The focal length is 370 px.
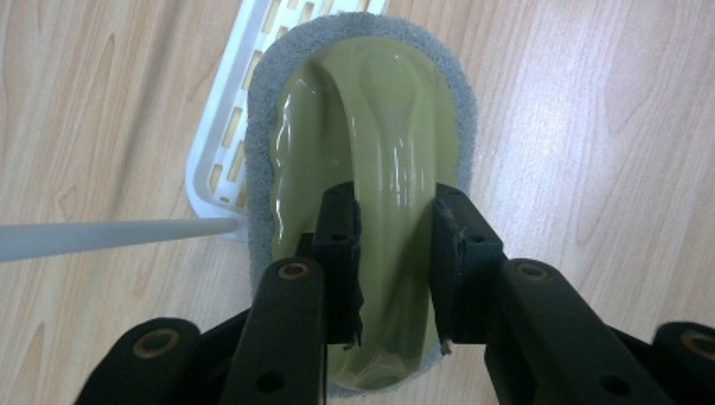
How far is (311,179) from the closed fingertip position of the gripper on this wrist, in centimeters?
2.9

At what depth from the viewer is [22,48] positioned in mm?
218

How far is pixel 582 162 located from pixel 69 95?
0.957 ft

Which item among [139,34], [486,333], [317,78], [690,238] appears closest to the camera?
[486,333]

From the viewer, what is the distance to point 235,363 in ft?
0.170

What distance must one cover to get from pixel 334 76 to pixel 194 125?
142 mm

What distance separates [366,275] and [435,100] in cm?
5.5

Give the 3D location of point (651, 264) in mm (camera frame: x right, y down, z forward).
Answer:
(149, 31, 184)

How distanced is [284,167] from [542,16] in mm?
166

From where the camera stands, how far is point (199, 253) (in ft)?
0.690

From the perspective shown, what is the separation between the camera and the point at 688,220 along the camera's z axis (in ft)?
0.599

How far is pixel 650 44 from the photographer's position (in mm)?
185

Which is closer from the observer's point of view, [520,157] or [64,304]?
[520,157]

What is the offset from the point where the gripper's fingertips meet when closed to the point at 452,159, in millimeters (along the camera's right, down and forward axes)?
(22, -22, 9)

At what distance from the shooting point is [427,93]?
101 millimetres

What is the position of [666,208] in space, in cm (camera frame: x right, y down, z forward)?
(15.6, 0.3, 18.4)

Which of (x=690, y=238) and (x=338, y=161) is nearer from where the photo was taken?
(x=338, y=161)

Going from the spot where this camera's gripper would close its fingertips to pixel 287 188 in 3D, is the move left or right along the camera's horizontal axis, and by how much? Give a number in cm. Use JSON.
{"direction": "left", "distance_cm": 3.2}

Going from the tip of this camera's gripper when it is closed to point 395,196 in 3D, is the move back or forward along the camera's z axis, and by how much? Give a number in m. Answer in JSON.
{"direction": "back", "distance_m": 0.019}

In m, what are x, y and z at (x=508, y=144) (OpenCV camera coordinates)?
(0.079, -0.031, 0.191)

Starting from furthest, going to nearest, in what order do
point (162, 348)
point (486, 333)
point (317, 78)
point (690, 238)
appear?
point (690, 238)
point (317, 78)
point (486, 333)
point (162, 348)

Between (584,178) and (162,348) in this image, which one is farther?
(584,178)

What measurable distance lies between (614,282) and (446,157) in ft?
0.446

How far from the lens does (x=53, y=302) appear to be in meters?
0.220

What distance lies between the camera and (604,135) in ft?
0.612

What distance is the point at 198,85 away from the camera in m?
0.208
